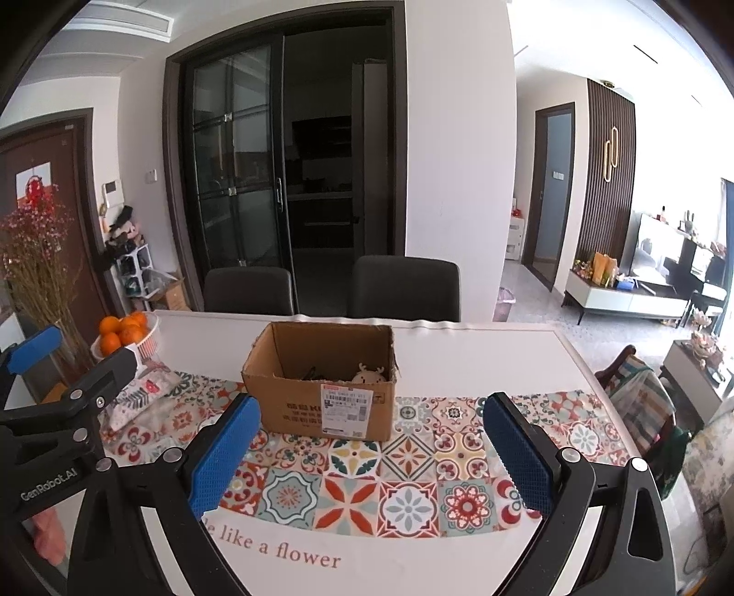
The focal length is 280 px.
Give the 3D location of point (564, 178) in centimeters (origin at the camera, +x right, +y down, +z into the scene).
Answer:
(257.6, -182.6, 277.7)

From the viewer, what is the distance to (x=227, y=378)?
595 mm

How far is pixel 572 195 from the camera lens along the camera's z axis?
2.076 meters

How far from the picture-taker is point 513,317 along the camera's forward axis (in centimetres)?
225.4

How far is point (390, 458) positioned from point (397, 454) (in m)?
0.013

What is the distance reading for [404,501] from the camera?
1.186 feet

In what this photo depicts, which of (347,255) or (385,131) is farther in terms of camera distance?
(347,255)

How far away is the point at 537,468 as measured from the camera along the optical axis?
0.066 metres

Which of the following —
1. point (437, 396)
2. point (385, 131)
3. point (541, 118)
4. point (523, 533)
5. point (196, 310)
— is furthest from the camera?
point (541, 118)

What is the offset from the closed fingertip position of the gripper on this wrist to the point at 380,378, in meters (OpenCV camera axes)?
(0.017, 0.083, 0.397)

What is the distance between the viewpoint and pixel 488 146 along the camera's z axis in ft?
3.977

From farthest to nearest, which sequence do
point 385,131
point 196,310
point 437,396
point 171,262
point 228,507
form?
point 196,310 → point 171,262 → point 385,131 → point 437,396 → point 228,507

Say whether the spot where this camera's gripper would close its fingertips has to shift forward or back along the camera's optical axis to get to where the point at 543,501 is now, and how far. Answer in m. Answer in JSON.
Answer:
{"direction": "back", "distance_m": 0.071}

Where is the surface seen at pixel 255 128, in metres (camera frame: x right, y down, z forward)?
(-0.698, -1.131, 1.329)

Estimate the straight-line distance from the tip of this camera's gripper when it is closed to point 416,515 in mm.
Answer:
341

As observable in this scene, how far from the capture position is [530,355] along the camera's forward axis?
65.5 cm

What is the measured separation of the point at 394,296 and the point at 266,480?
71.2 centimetres

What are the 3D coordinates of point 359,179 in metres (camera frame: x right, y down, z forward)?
(-0.071, -0.829, 1.586)

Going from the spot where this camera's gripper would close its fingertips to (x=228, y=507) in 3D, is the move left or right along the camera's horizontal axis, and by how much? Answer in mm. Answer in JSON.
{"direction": "left", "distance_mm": 227}

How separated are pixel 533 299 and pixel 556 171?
1.892 meters

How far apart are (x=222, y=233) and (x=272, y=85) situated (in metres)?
1.045

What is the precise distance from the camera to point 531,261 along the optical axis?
338.4 centimetres

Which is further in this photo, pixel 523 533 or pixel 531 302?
pixel 531 302

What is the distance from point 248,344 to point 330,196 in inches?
114.75

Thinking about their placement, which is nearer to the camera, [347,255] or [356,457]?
[356,457]

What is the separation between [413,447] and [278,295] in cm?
63.4

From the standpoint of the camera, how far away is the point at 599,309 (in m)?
1.970
